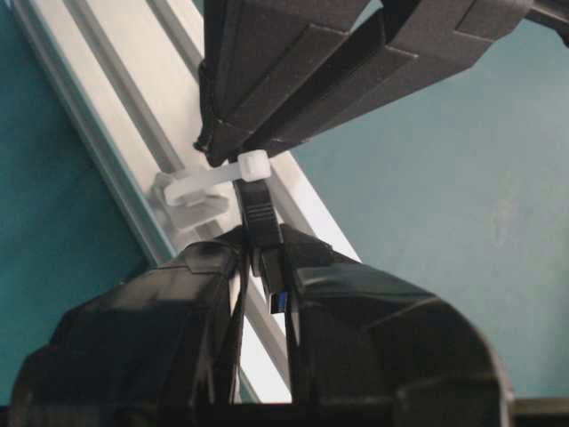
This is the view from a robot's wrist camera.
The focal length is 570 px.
what is distance of pixel (85, 23) to the camera

About 20.1 cm from the camera.

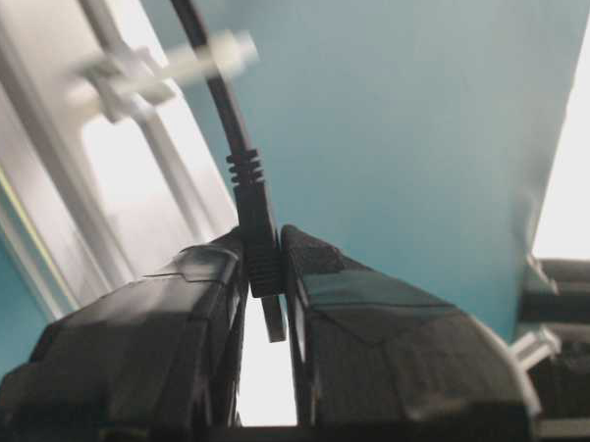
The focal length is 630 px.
what is distance of pixel (182, 102) to the camera

About 18.6 cm from the camera.

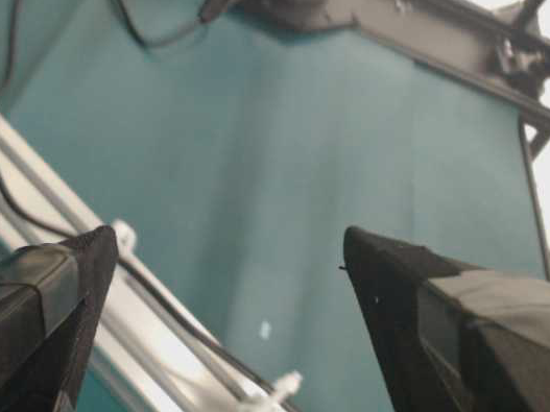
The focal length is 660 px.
what is distance of pixel (14, 1) to the camera

About 53.8 cm from the camera.

